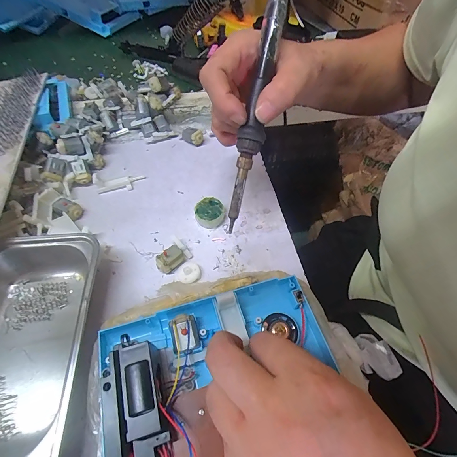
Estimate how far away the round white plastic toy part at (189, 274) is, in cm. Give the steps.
Edges: (177, 274), (201, 274)
Real size ≈ 2.4 cm
Size in the image = 201 − 177 = 24 px
Focal length ≈ 270 px
Distance from the camera = focal length × real size / size in the image = 270 × 2.4 / 24 = 27.0 cm
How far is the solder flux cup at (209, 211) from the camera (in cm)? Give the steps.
Edges: (209, 197), (209, 229)
Real size ≈ 3.7 cm
Size in the image = 229 − 197 = 32 px
Distance from the camera = focal length × real size / size in the image = 270 × 3.7 / 32 = 31.2 cm
